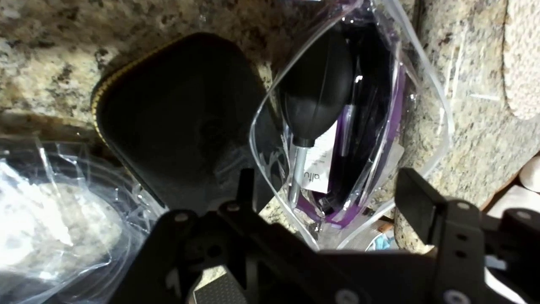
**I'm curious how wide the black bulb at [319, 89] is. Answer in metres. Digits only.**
0.069

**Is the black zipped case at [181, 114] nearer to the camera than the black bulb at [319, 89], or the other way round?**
black zipped case

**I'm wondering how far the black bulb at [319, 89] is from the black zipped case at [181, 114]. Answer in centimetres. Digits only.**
9.6

